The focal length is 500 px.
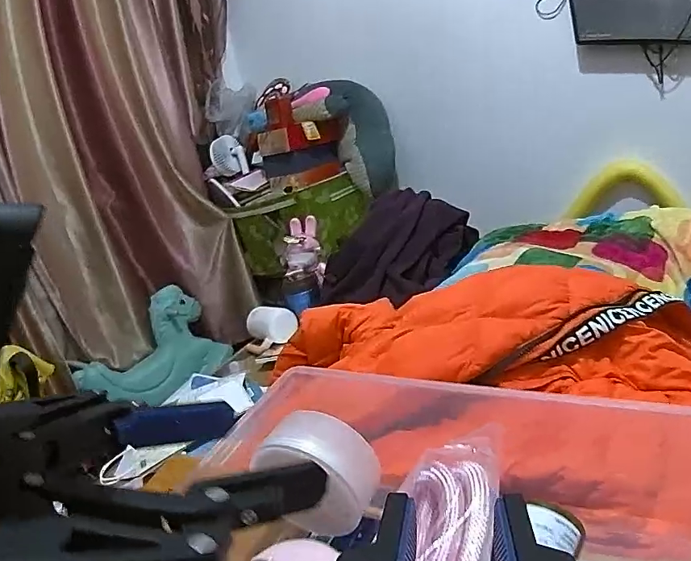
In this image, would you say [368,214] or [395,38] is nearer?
[368,214]

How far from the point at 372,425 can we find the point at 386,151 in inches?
65.73

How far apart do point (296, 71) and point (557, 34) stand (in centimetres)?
109.7

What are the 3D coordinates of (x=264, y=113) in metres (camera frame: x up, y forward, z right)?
(0.647, 1.834, -0.326)

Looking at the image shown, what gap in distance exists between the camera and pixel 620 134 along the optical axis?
1423 millimetres

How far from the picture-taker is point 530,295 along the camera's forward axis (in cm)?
36.7

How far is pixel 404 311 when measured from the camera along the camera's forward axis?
17.61 inches

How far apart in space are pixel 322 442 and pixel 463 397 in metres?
0.072

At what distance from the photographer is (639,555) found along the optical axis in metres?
0.180

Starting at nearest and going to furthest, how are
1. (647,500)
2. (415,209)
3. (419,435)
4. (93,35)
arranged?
1. (647,500)
2. (419,435)
3. (415,209)
4. (93,35)

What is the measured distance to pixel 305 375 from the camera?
0.287 m

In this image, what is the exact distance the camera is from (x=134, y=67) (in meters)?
1.722

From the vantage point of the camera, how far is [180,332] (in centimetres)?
189.1

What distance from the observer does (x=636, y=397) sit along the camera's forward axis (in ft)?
0.980

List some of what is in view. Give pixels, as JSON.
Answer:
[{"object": "pink bagged rope", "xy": [448, 554]}, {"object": "round white tape roll", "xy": [328, 468]}]

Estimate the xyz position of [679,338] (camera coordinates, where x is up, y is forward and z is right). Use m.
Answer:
(-0.041, 0.368, 0.292)

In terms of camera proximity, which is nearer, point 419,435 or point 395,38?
point 419,435

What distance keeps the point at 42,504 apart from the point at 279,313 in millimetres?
1073
